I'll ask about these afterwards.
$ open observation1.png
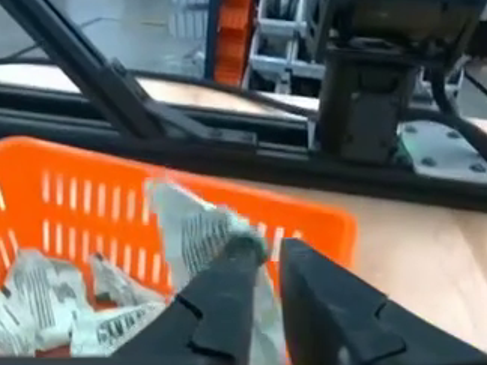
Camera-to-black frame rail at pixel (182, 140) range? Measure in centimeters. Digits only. 31
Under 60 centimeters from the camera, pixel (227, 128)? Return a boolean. True
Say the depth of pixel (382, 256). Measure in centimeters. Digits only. 26
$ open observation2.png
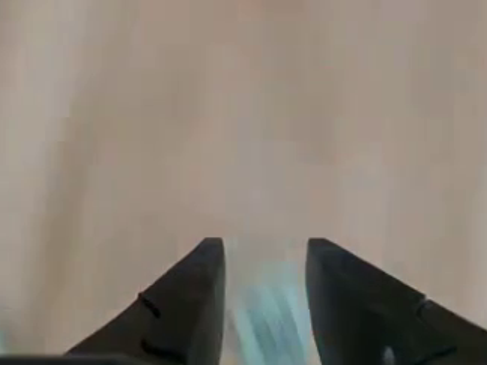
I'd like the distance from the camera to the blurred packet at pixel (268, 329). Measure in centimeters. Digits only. 21
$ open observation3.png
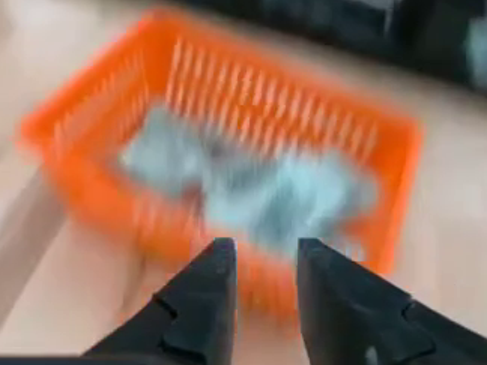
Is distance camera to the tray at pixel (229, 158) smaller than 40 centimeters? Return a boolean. True
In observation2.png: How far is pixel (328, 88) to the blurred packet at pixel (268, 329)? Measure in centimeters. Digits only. 11
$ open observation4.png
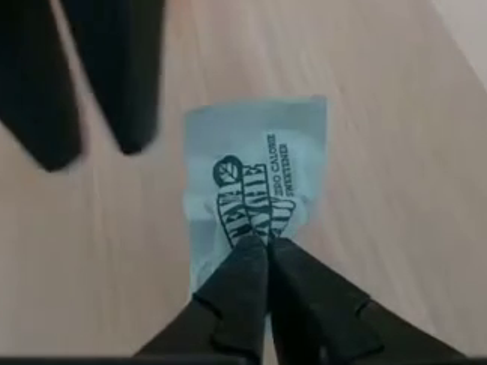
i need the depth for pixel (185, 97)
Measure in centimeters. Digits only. 18
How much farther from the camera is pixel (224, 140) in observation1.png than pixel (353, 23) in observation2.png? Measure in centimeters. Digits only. 8
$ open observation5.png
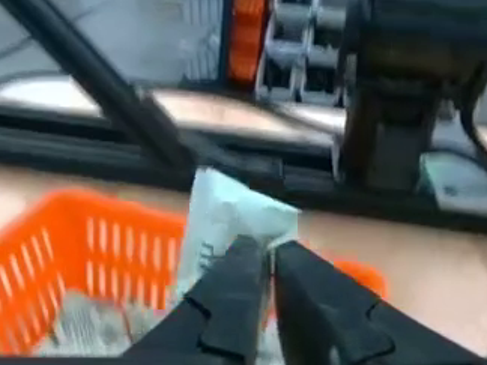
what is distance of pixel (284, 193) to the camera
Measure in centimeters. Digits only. 32
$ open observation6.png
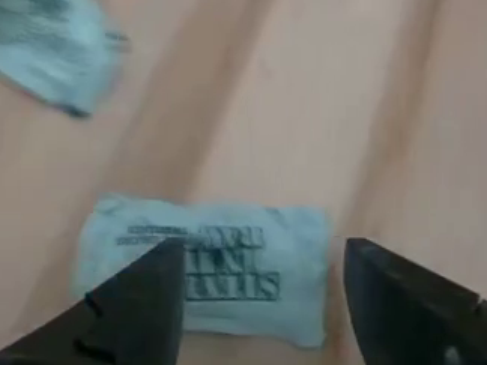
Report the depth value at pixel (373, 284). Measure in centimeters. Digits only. 9
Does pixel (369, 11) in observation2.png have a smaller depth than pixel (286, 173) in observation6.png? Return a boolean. False
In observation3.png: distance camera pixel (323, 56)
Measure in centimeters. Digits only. 36
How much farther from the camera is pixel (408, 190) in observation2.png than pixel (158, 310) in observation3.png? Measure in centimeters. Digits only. 16
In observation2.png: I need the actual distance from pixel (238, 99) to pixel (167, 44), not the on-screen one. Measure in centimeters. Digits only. 4
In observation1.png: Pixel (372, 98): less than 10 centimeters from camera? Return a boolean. False
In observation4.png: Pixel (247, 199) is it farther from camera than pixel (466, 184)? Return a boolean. False
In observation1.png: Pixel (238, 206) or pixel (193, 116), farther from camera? pixel (193, 116)
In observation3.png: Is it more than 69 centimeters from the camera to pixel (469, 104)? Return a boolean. False
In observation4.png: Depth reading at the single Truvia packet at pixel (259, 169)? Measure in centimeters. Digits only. 11
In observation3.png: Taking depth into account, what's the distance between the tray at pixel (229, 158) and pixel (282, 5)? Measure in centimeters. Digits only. 14
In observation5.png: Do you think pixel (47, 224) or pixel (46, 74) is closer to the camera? pixel (47, 224)
